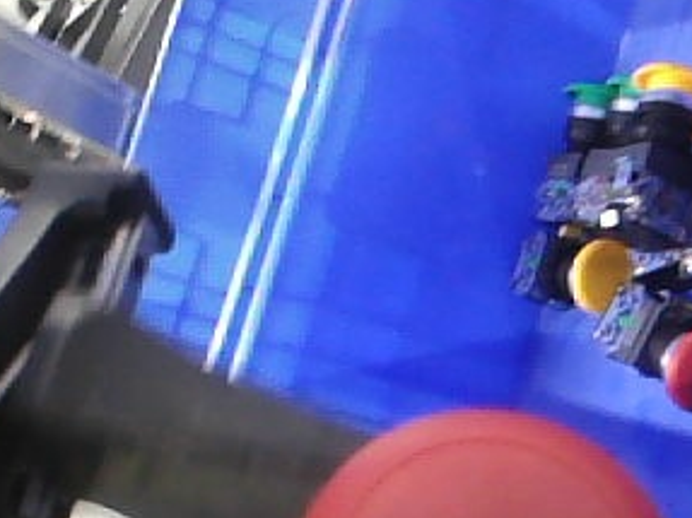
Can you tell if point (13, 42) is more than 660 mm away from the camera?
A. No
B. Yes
B
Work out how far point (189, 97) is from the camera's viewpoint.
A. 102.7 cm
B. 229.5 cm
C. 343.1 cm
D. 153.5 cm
A
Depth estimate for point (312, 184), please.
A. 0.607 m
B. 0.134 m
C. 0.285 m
A
